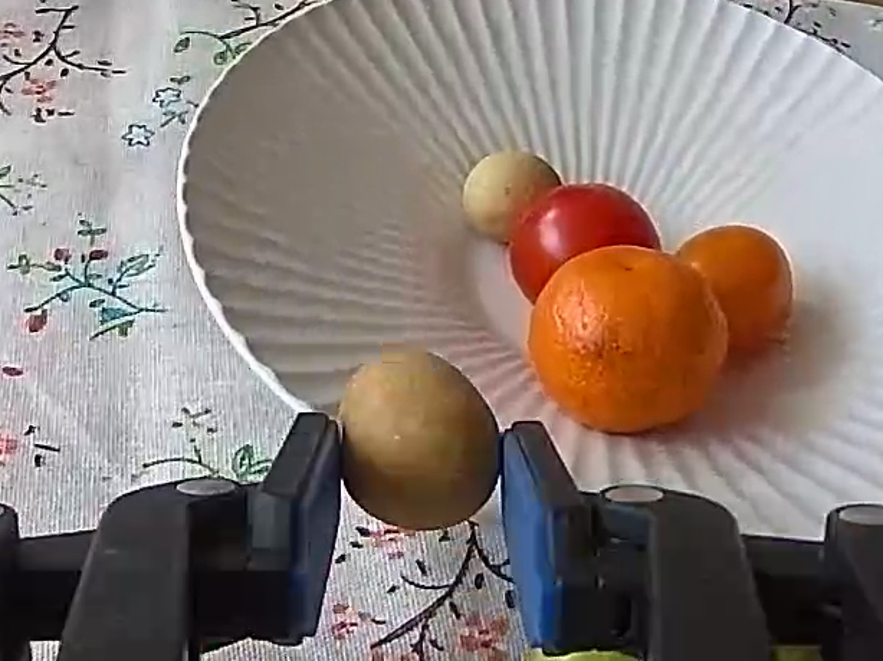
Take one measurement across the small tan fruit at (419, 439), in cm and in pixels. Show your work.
Actual span: about 2.6 cm
Edges: (419, 351), (419, 529)
Apparent span = 529 - 351 = 178 px
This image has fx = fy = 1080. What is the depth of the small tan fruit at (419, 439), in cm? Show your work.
Depth = focal length * actual span / apparent span = 1080 * 2.6 / 178 = 15.8 cm
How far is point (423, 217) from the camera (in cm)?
27.8
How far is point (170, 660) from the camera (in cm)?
7.3
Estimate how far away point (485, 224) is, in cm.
27.3
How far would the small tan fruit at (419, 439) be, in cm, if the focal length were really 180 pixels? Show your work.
Depth = focal length * actual span / apparent span = 180 * 2.6 / 178 = 2.6 cm
